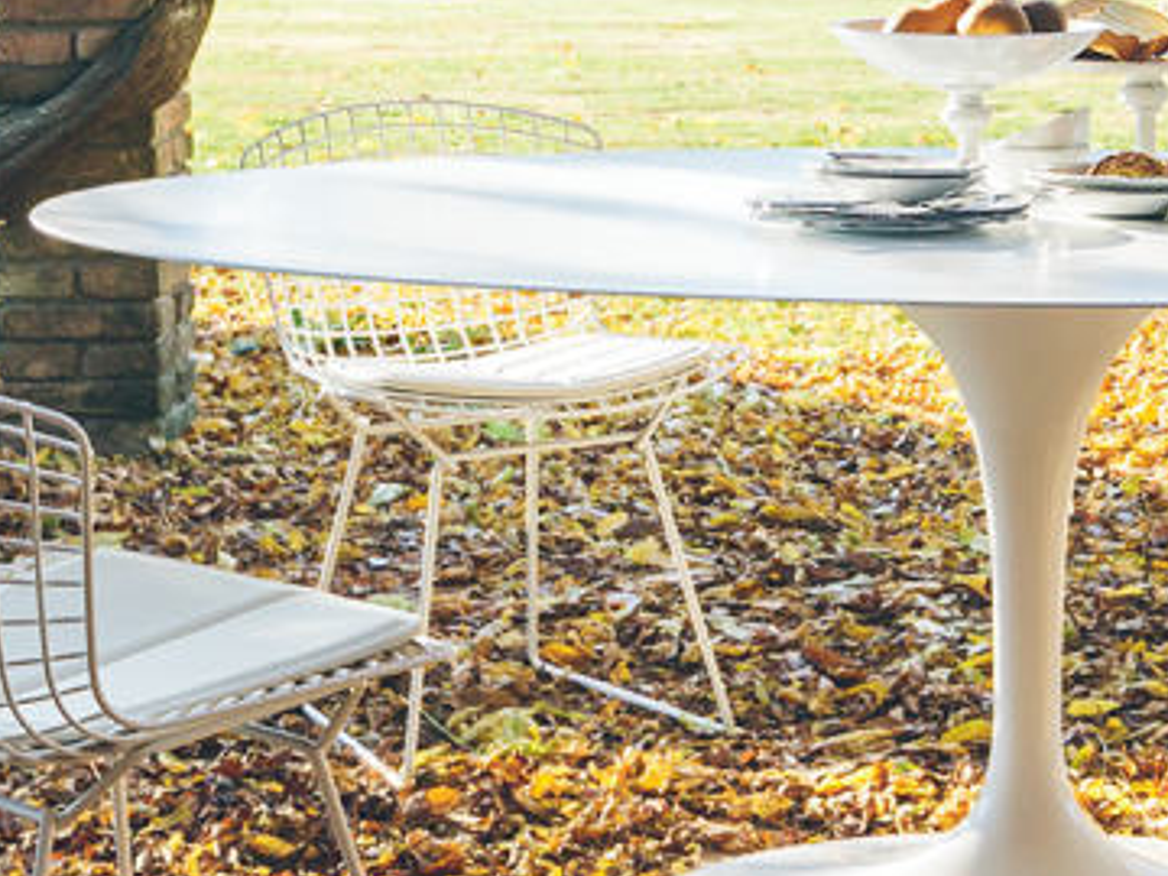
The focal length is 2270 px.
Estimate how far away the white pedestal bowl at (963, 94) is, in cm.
218.8
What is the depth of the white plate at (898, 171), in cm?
218.0
